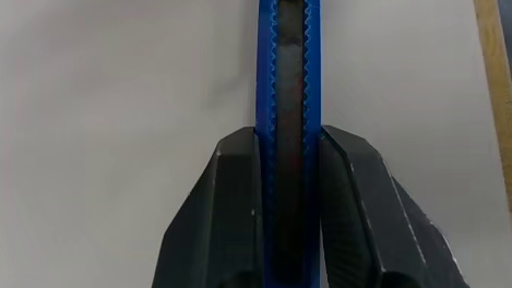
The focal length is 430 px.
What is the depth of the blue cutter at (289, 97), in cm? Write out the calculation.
Actual span: about 1.5 cm
Edges: (255, 96), (320, 98)
Span in the image = sqrt((320 - 255)^2 + (98 - 96)^2) = 65 px
Depth = focal length * actual span / span in the image = 430 * 1.5 / 65 = 9.9 cm
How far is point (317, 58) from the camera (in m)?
0.097
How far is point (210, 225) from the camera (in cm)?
6.6
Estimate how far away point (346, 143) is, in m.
0.084
